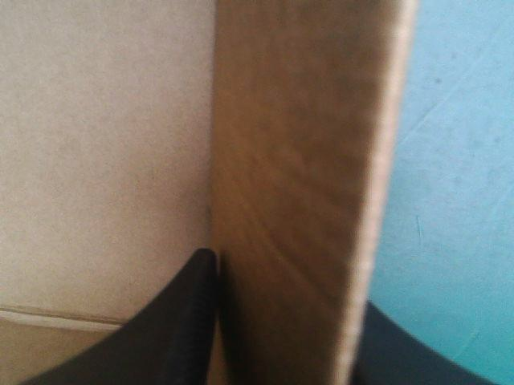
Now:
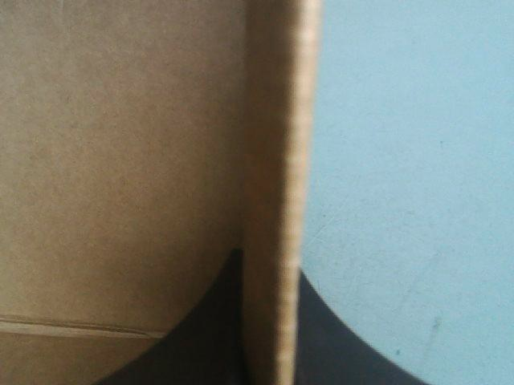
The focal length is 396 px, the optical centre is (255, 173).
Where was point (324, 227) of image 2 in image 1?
[434, 108]
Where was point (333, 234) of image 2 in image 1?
[456, 122]
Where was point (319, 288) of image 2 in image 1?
[417, 230]
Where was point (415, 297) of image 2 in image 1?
out of view
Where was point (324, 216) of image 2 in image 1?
[436, 82]
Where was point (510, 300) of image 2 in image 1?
out of view
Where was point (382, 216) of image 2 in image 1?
out of view
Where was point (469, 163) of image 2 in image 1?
out of view
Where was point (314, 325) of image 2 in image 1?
on the gripper
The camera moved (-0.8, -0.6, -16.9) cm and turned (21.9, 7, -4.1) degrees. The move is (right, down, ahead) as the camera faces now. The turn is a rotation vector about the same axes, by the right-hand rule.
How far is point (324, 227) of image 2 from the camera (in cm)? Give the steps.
Same point in image 1: (434, 108)
Lens distortion: small
Without the rotation = (434, 108) rotated by (-21.9, -7, 4.1) degrees = (379, 272)
Shift in x = 379 - 324 = 55 px
Pixels from centre = 379 - 255 = 124 px
Depth = (focal length * move right - pixels from centre * move ahead) / shift = (396 * (-0.8) - 124 * (-16.9)) / 55 = (-316.8 - (-2095.6)) / 55 = 1778.8 / 55 = 32.3 cm
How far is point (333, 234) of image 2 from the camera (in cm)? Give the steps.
Same point in image 1: (456, 122)
Lens distortion: small
Without the rotation = (456, 122) rotated by (-21.9, -7, 4.1) degrees = (401, 287)
Shift in x = 401 - 333 = 68 px
Pixels from centre = 401 - 255 = 146 px
Depth = (focal length * move right - pixels from centre * move ahead) / shift = (396 * (-0.8) - 146 * (-16.9)) / 68 = (-316.8 - (-2467.4)) / 68 = 2150.6 / 68 = 31.6 cm
